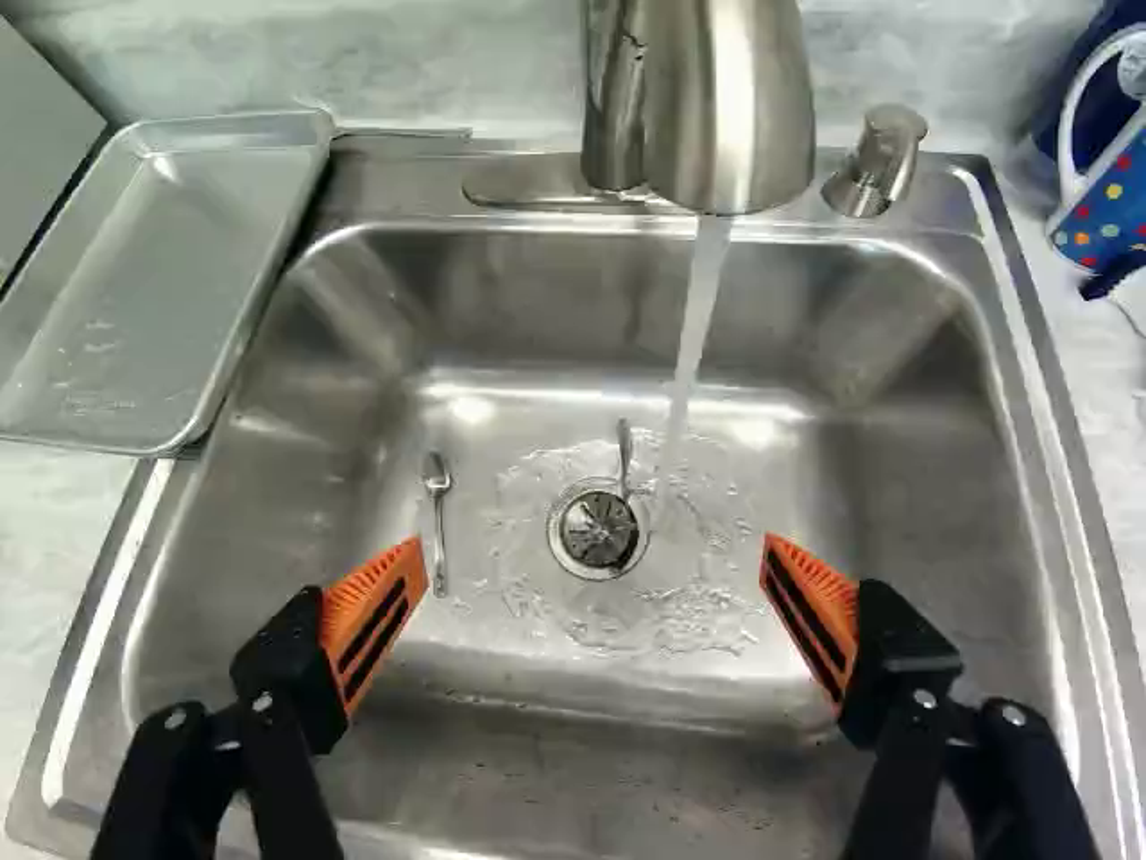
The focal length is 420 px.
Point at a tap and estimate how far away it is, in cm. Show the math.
Position in the image: (878, 171)
Opposite edges: (855, 149), (911, 182)
Span in pixels = √((911 - 855)² + (182 - 149)²) = 65 px
Physical span ≈ 4.3 cm
Depth = focal length × physical span / span in pixels = 420 × 4.3 / 65 = 27.8 cm
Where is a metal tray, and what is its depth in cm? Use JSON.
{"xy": [133, 305], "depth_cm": 32.7}
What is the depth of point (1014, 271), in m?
0.28
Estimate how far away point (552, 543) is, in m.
0.45
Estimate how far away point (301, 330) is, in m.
0.33
